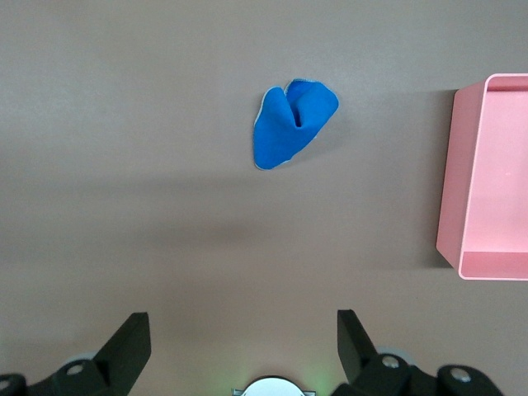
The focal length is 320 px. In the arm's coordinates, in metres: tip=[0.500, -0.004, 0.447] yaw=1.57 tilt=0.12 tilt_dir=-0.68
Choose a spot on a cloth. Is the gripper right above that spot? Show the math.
Cloth: pixel (291, 123)
Spot straight below the gripper: (276, 181)
Offset right in the picture ≈ 0.028 m
Offset up in the picture ≈ 0.104 m
Picture right, in the arm's axes = (cos(yaw), sin(yaw)) = (cos(1.57), sin(1.57)) = (0.001, 1.000)
Picture up, in the arm's axes = (-sin(yaw), cos(yaw)) = (-1.000, 0.001)
Move = offset right × picture right + offset up × picture up = 0.028 × (0.001, 1.000) + 0.104 × (-1.000, 0.001) = (-0.104, 0.028) m
New position = tip + move = (0.500, -0.004) + (-0.104, 0.028) = (0.396, 0.024) m
Length of the move = √((-0.104)² + 0.028²) = 0.108 m
Lined up (within 0.02 m)? 0.108 ≥ 0.02, so no
